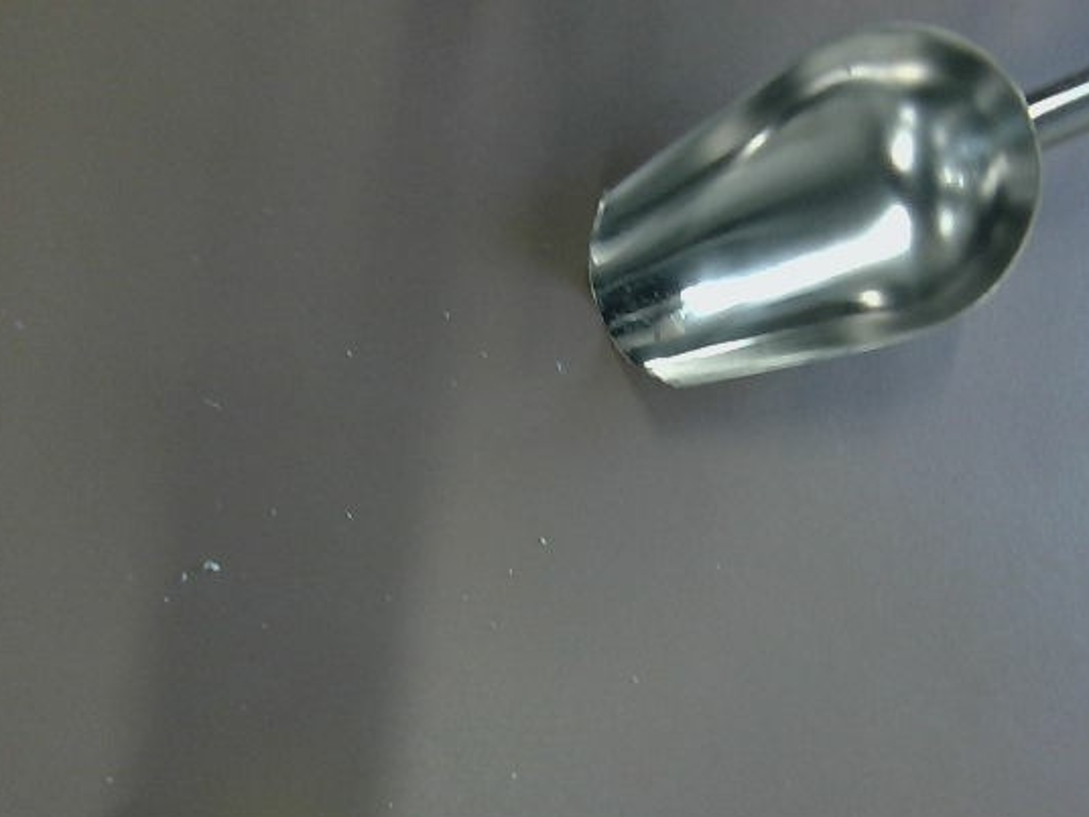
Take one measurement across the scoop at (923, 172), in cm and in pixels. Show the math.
Real size ≈ 9.4 cm
Endpoints: (840, 42), (995, 285)
Apparent size = sqrt((995 - 840)^2 + (285 - 42)^2) = 288 px
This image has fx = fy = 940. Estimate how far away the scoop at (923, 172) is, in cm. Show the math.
Distance from the camera = focal length * real size / apparent size = 940 * 9.4 / 288 = 30.7 cm
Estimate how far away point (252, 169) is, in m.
0.33
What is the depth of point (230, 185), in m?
0.33
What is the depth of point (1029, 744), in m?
0.36
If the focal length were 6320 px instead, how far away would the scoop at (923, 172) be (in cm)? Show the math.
Distance from the camera = focal length * real size / apparent size = 6320 * 9.4 / 288 = 206.3 cm
